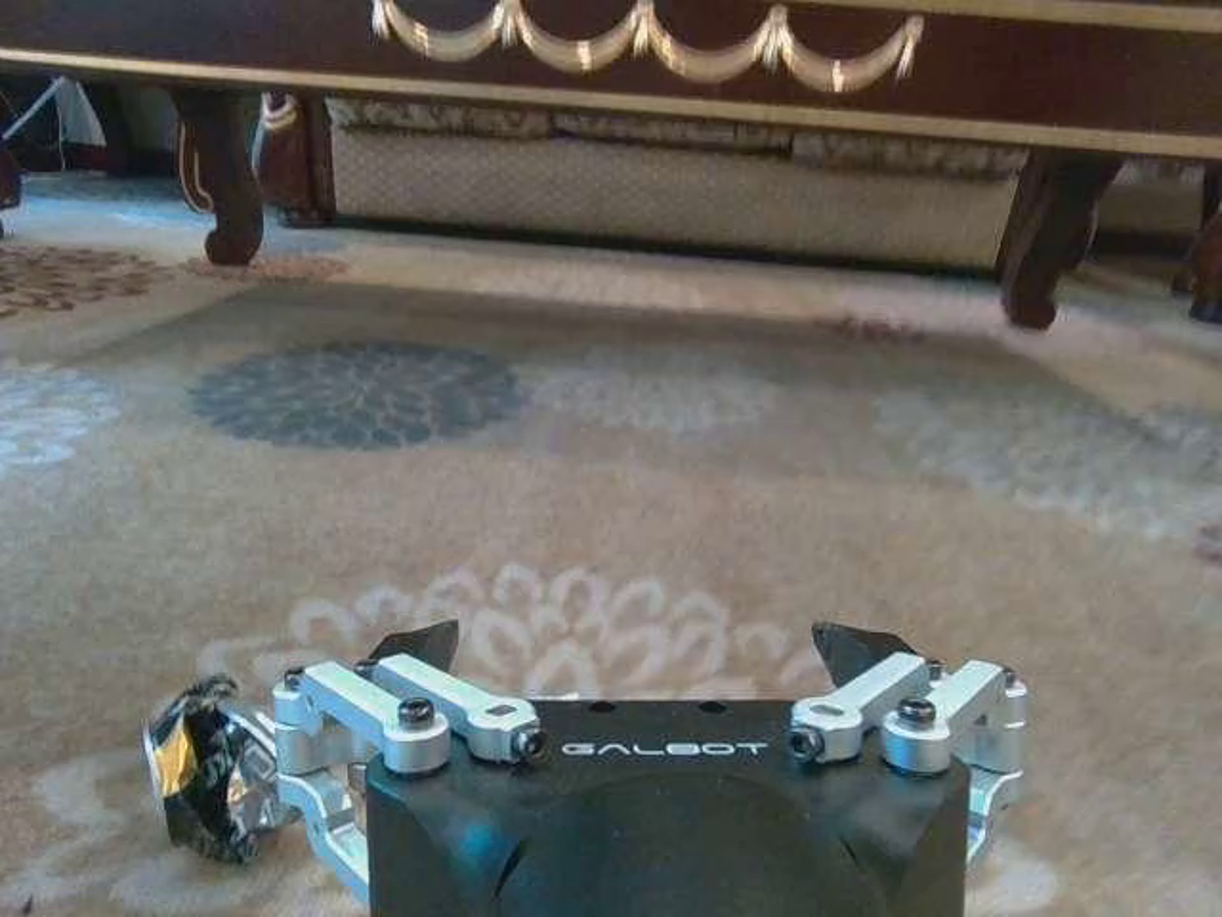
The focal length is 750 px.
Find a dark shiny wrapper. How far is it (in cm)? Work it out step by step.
Position in the image: (210, 746)
Edges: (196, 684), (236, 863)
Size in the image = sqrt((236 - 196)^2 + (863 - 684)^2) = 183 px
Physical size ≈ 7.7 cm
Distance = focal length * physical size / size in the image = 750 * 7.7 / 183 = 31.6 cm
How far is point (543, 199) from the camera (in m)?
1.818
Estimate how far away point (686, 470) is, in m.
0.711
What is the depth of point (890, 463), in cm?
76.5
